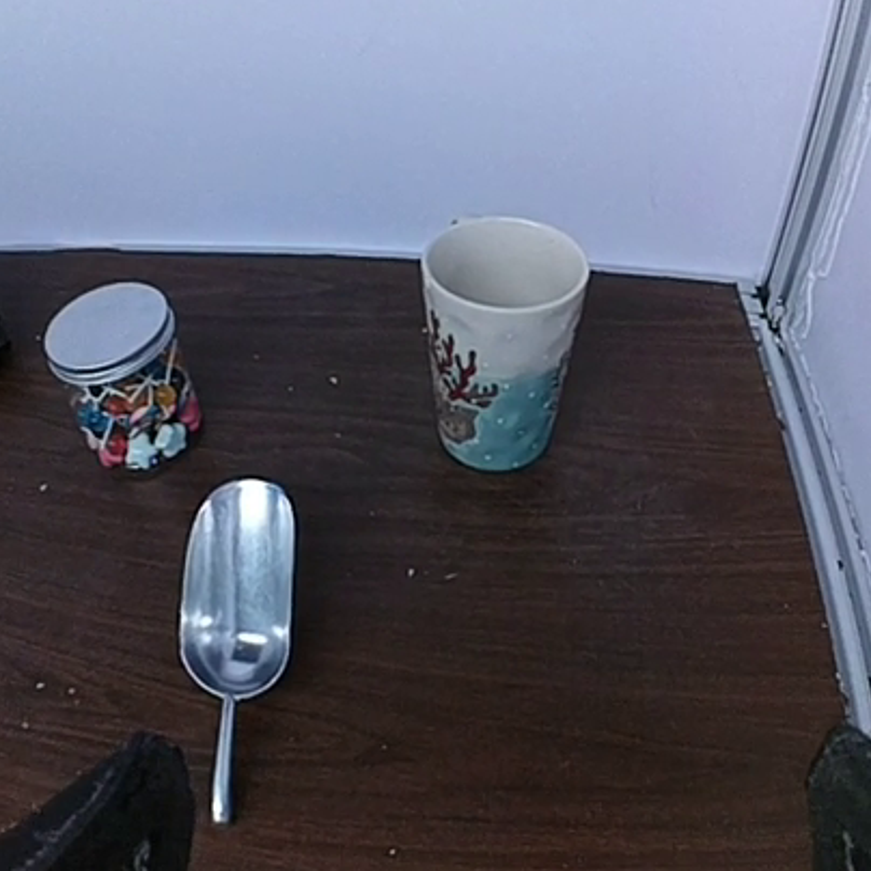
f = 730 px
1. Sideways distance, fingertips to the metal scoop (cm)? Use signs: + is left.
+12.7
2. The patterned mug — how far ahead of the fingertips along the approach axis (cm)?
29.7
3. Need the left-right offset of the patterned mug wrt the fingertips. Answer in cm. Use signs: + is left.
-0.7
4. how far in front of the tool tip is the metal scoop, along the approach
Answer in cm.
21.8
